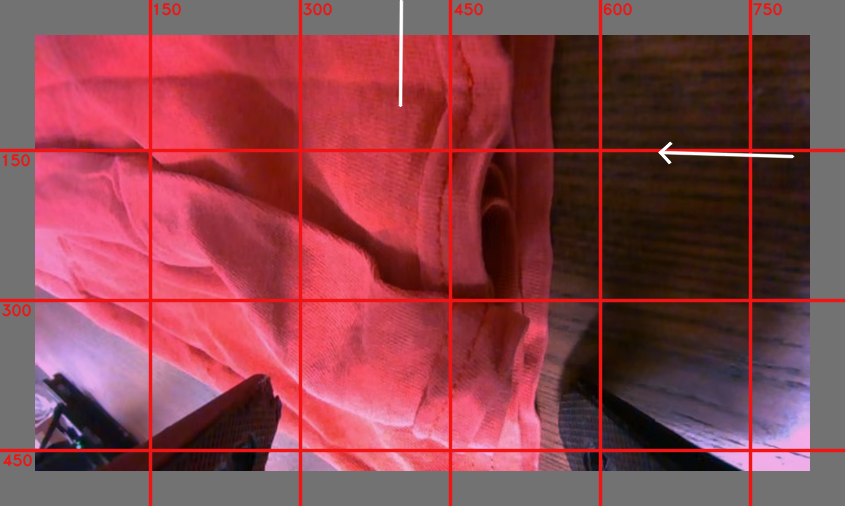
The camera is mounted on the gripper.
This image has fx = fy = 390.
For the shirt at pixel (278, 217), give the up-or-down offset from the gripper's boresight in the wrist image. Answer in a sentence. According to the wrist camera, the shirt at pixel (278, 217) sits relative to the claw's center line at 3.7 cm up.
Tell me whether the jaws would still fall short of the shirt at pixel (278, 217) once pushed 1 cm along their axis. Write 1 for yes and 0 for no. 1
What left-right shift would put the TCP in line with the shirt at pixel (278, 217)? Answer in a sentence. Laterally, the shirt at pixel (278, 217) lies away from the gripper tips by 3.6 cm to the left.
